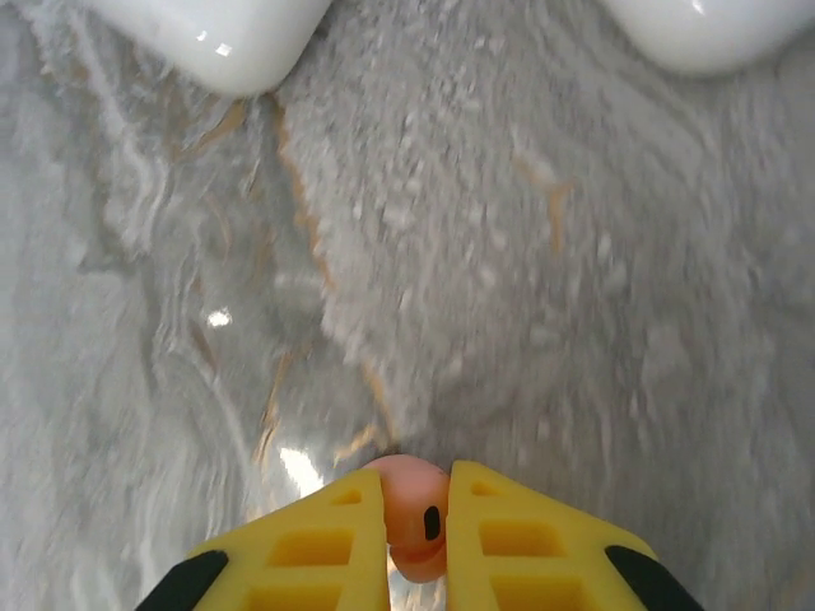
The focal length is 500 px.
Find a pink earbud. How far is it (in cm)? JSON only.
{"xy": [414, 484], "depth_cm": 8.6}
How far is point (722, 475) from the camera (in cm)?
8.7
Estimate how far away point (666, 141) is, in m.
0.09
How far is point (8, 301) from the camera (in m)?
0.14
